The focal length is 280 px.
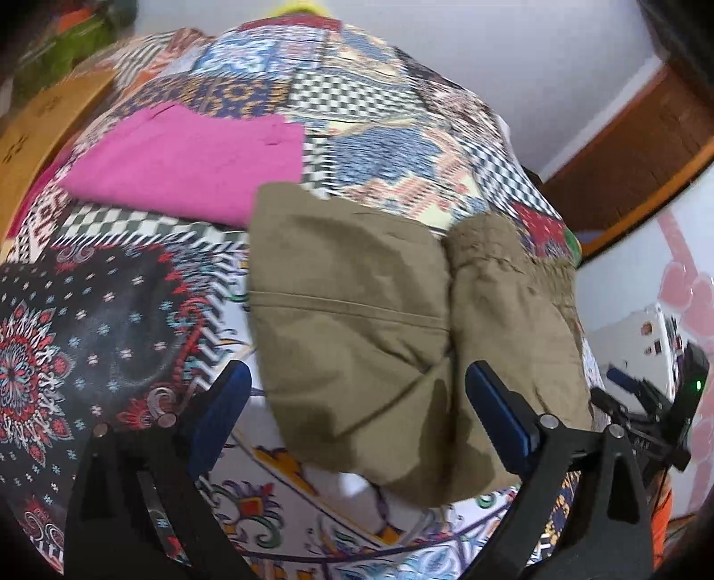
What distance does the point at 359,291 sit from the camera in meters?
0.15

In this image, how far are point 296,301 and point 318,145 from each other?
0.800ft

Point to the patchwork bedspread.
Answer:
[112,312]

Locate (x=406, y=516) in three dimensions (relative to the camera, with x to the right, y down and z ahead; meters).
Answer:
(0.024, 0.116, 0.101)

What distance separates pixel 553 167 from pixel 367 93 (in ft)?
7.27

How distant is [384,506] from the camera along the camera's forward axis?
0.341ft

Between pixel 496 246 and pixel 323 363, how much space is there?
0.15 meters

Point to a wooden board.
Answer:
(45, 125)

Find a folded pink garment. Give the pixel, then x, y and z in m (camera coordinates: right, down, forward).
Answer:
(188, 161), at (-0.151, -0.112, 0.190)

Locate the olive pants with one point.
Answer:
(357, 312)

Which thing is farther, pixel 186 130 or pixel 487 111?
pixel 487 111

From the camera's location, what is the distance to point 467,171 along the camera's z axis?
0.27 metres

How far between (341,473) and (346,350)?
66 millimetres

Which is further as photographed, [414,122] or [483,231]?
[414,122]

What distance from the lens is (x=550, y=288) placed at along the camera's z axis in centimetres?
21.6

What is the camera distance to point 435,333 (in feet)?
0.50

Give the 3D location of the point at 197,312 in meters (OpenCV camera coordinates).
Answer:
(-0.097, 0.015, 0.144)

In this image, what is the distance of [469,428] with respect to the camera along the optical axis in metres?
0.11

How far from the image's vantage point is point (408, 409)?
0.398 ft

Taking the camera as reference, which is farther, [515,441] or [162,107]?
[162,107]

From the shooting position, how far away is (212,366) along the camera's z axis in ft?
0.47
